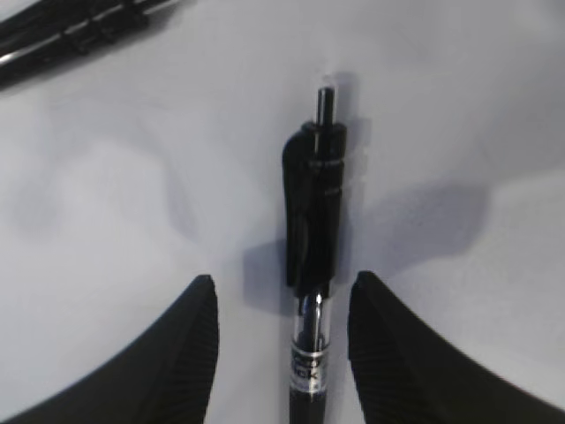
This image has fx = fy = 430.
- i need the depth for the surface at column 72, row 110
(A) 3 cm (B) 6 cm (C) 24 cm (D) 12 cm
- (D)
- i need the depth for the surface at column 475, row 368
(A) 5 cm (B) 7 cm
- (B)
- i need the depth for the surface at column 6, row 74
(A) 48 cm (B) 5 cm (C) 23 cm (D) 11 cm
- (D)
- i need the depth for the surface at column 207, row 285
(A) 35 cm (B) 20 cm (C) 6 cm (D) 11 cm
- (D)
- i need the depth for the surface at column 454, row 385
(A) 7 cm (B) 11 cm (C) 4 cm
- (A)
- i need the depth for the surface at column 323, row 155
(A) 50 cm (B) 10 cm (C) 30 cm (D) 18 cm
- (B)
- What's the depth of the surface at column 291, row 49 in this frame?
(A) 7 cm (B) 11 cm
- (B)
- How far are the surface at column 6, row 74 and the surface at column 475, row 368 from each other?
(A) 22 cm (B) 71 cm (C) 12 cm (D) 39 cm
- (C)
